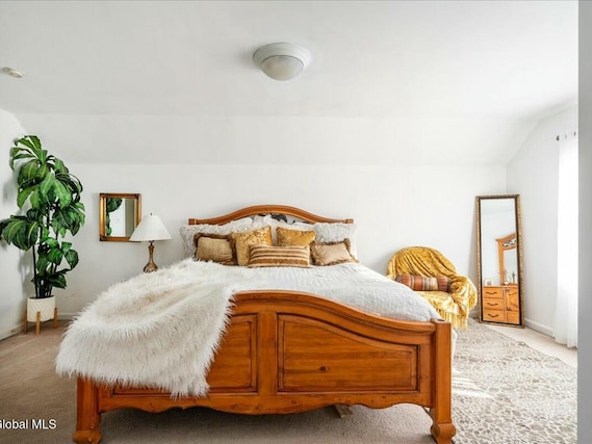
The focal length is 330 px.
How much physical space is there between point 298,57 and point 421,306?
1788 mm

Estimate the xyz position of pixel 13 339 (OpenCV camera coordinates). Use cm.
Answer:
(-275, 114, 312)

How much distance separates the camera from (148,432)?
181cm

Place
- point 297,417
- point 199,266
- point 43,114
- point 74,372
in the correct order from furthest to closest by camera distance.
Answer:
1. point 43,114
2. point 199,266
3. point 297,417
4. point 74,372

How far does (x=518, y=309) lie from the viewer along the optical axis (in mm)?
3760

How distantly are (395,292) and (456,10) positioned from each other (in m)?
1.62

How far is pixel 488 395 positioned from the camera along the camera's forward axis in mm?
2248

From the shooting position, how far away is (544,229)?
11.7ft

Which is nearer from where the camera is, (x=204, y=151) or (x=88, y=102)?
(x=88, y=102)

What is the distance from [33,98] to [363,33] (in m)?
2.97

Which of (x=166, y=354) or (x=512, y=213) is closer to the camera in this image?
(x=166, y=354)

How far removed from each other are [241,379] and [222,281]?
64 cm

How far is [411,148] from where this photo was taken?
3883 mm

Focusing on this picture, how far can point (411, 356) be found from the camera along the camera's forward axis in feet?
5.95

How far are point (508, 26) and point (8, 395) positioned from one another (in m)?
3.91

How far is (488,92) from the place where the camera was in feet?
9.76

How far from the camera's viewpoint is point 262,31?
81.9 inches

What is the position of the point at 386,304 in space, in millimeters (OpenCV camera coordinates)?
(498, 455, 1863)

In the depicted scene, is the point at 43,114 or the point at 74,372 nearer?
the point at 74,372

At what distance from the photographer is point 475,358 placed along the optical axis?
9.41 feet

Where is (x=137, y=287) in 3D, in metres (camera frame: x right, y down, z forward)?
(-1.00, 0.41, 2.05)

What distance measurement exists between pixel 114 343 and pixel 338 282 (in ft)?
4.43

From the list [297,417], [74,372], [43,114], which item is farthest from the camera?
[43,114]
